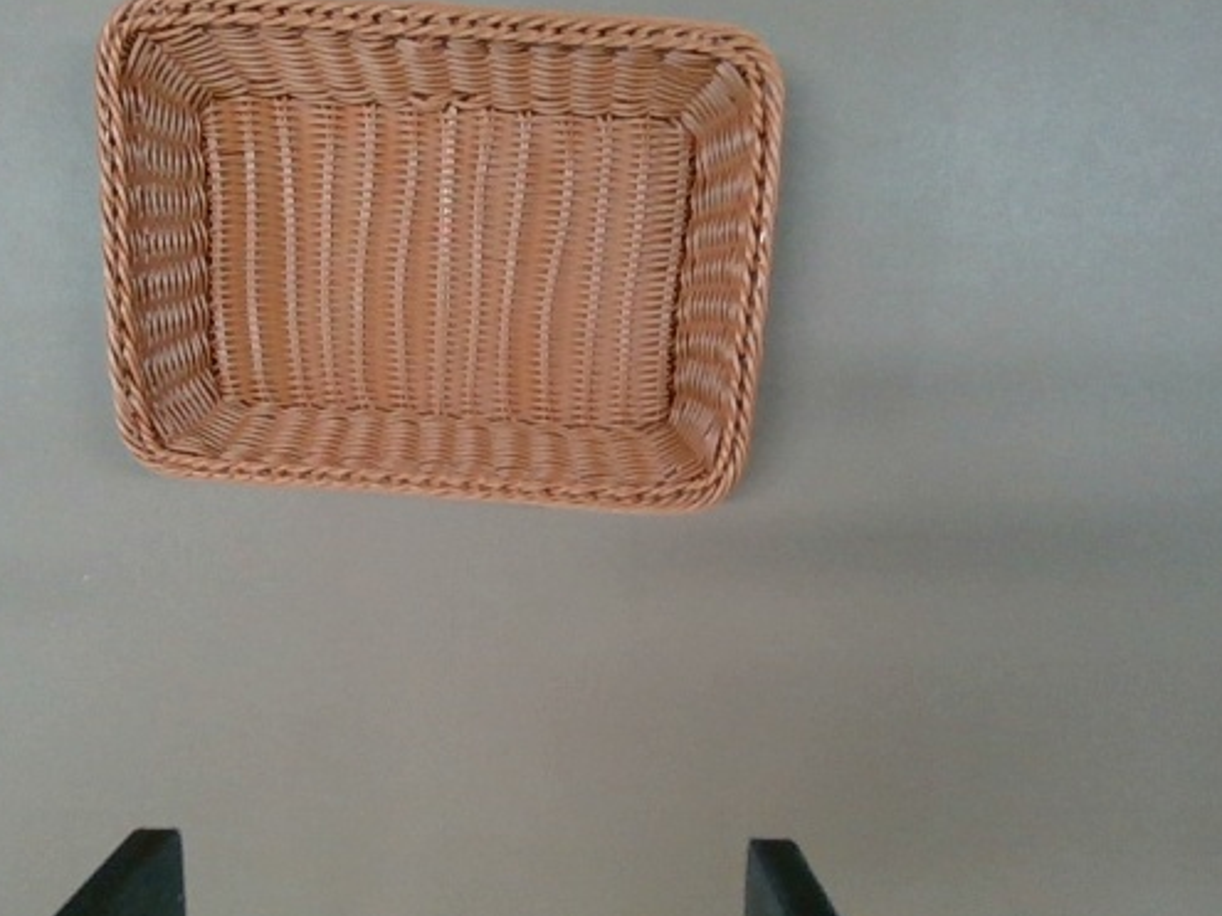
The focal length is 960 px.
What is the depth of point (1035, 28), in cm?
51.4
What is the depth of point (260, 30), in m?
0.48
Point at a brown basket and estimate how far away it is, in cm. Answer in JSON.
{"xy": [433, 248], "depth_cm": 54.9}
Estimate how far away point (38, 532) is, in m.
0.60
